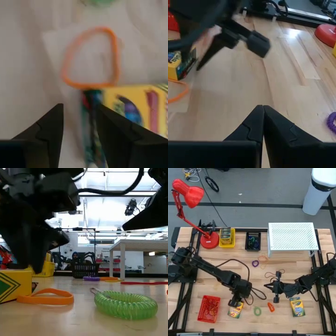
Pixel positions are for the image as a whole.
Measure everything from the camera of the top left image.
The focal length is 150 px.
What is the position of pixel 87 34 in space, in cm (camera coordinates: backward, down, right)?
(-14.3, -4.6, 0.3)

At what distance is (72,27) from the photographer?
137 millimetres

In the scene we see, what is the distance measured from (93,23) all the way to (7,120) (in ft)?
0.380

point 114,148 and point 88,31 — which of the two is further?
point 88,31

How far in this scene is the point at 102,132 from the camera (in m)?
0.091

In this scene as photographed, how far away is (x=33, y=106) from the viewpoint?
124 millimetres

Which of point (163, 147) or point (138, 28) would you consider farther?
point (138, 28)

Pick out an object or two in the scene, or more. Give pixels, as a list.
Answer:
- orange rubber band (91,59)

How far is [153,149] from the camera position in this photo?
0.158 ft

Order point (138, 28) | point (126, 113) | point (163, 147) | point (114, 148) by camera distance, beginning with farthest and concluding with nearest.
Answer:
point (138, 28), point (126, 113), point (114, 148), point (163, 147)

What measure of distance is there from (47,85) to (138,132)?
0.085 m

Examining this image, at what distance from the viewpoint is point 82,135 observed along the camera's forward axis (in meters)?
0.139

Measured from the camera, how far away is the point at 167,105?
133 mm

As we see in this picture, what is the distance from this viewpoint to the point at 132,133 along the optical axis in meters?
0.066

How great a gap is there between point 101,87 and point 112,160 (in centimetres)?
7.6

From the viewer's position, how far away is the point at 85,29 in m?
0.142

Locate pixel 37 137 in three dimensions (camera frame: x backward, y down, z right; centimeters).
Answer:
(-5.9, 2.2, -1.9)

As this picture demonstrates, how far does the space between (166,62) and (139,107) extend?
80 mm
